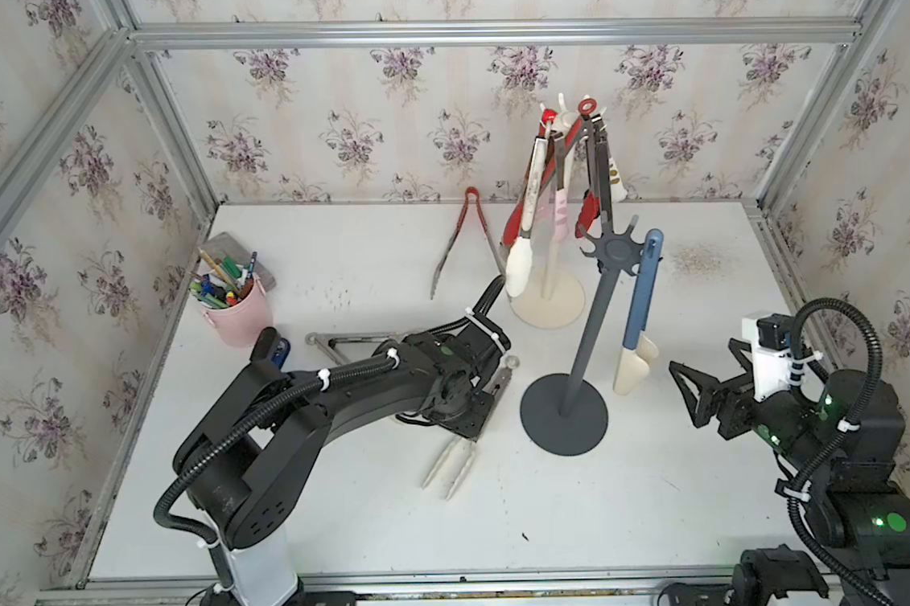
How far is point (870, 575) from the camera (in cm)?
48.9
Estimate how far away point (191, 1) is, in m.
0.943
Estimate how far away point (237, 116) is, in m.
1.113
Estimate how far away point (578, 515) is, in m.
0.847
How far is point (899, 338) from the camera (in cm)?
92.9
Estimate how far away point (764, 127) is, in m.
1.151
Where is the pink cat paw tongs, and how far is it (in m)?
(558, 174), 0.774 m
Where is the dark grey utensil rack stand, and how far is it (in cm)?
(564, 415), 92.7 cm
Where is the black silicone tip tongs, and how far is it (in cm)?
(596, 142), 77.2 cm
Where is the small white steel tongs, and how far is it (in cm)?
(617, 194), 87.4 cm
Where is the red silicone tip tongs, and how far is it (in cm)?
(589, 207), 89.0 cm
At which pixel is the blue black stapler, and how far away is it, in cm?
(269, 341), 96.2 cm
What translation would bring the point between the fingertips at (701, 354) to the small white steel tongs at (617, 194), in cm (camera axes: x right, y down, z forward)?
-7.0, -21.5, 14.3
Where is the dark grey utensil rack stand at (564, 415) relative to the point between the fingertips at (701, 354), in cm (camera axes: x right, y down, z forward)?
-14.1, 12.8, 19.5
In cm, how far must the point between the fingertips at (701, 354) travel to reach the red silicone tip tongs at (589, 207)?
27.4
